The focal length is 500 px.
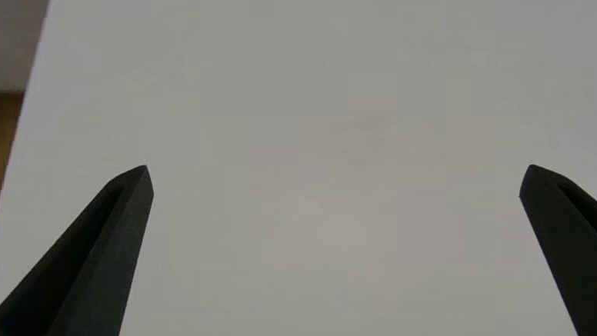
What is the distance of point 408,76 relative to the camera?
358 millimetres

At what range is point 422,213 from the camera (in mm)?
321

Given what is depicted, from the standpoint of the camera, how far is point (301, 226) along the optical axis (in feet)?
1.08

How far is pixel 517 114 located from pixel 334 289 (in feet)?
0.56

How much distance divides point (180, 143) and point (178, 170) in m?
0.02

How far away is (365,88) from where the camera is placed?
359 mm

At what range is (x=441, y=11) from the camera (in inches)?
14.70

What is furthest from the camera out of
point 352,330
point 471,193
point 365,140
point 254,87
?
point 254,87

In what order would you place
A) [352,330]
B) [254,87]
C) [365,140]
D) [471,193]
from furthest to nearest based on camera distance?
[254,87]
[365,140]
[471,193]
[352,330]

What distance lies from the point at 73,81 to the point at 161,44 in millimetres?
76

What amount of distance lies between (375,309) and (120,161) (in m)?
0.21

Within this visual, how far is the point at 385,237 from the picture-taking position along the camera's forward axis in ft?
1.04

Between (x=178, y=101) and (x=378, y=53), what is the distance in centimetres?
15.2

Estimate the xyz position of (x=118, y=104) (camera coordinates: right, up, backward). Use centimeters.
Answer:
(-13.8, 4.8, -38.6)

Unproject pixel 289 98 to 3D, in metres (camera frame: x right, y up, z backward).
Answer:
(-0.006, 0.050, -0.365)

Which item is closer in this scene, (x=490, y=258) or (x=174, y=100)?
(x=490, y=258)

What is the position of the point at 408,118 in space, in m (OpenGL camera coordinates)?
(0.076, 0.034, -0.346)

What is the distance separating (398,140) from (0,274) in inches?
11.65

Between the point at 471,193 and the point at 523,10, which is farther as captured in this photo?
the point at 523,10

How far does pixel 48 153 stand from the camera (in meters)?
0.38

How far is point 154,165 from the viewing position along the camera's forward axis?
0.36m

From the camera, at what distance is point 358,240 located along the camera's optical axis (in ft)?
1.05

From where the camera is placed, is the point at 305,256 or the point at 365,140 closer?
the point at 305,256
